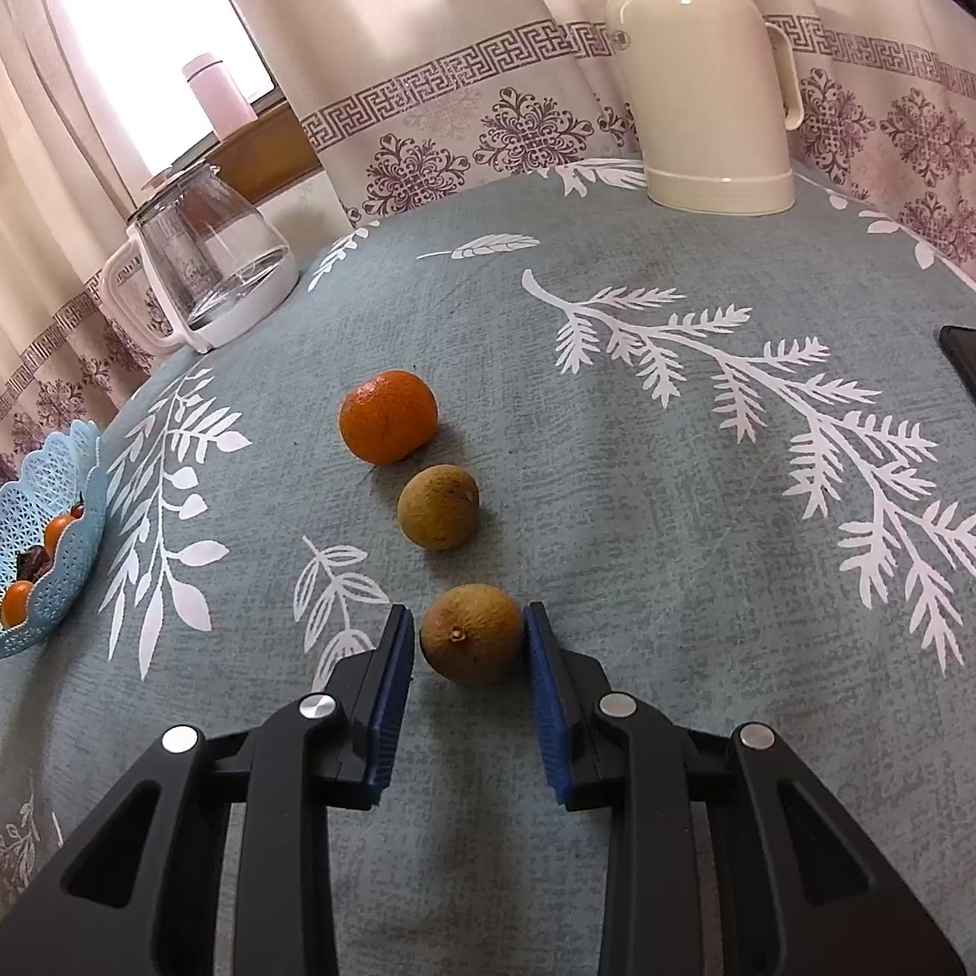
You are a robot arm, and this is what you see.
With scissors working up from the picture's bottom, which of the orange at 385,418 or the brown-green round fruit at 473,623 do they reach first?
The brown-green round fruit.
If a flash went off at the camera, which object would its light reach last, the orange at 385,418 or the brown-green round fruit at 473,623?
The orange.
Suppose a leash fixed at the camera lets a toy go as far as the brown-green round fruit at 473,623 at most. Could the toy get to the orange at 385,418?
No.
